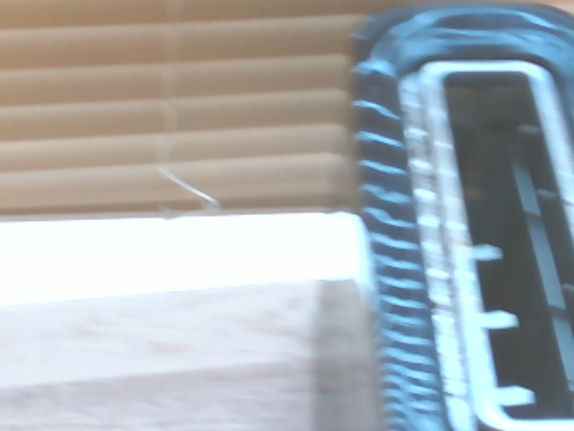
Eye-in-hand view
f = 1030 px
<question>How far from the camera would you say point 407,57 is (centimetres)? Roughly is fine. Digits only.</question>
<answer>31</answer>
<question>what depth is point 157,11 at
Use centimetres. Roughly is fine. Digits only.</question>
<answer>42</answer>
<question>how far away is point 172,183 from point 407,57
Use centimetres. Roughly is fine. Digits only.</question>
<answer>19</answer>
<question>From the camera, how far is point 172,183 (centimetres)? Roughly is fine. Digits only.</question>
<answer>47</answer>
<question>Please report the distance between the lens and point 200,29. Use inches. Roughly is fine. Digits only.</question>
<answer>17</answer>
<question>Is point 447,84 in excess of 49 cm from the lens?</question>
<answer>No</answer>
